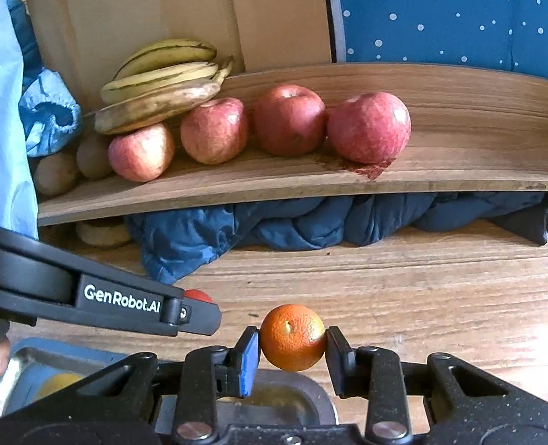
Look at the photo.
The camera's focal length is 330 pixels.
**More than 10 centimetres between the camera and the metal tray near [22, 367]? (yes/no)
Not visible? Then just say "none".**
Yes.

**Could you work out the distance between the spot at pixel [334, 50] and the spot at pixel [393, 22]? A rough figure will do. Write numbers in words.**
Seven centimetres.

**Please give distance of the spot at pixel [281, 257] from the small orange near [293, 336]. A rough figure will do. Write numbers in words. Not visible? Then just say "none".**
Seventeen centimetres.

